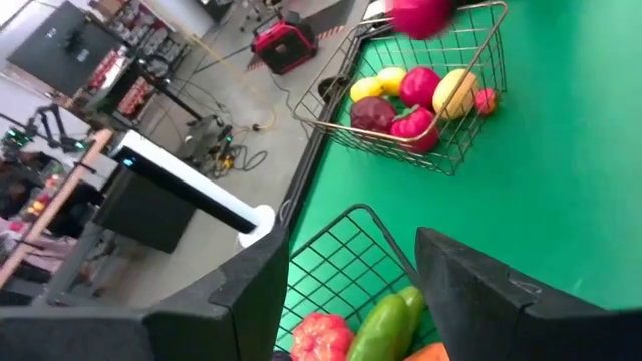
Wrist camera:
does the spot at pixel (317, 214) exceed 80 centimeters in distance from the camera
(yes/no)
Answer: No
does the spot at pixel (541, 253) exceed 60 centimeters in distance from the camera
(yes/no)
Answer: No
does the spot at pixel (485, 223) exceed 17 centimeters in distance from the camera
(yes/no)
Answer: Yes
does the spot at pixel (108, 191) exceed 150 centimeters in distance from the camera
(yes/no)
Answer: Yes
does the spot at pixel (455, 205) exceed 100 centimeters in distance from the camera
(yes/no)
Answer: No
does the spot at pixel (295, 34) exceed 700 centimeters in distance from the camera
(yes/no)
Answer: No
